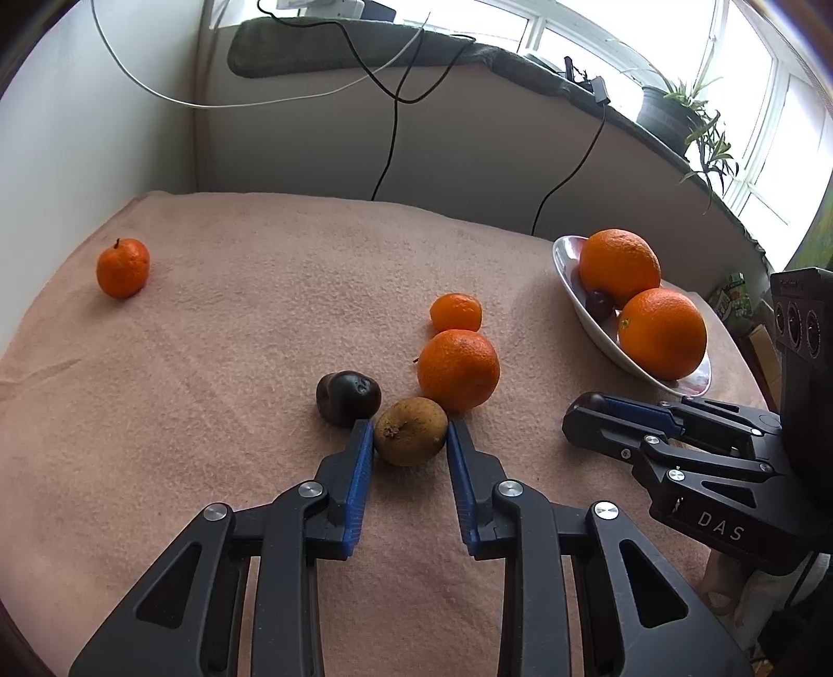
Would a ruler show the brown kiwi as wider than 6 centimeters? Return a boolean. False
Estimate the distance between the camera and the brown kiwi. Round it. Around 11 centimeters.
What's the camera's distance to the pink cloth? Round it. Around 11 centimeters.
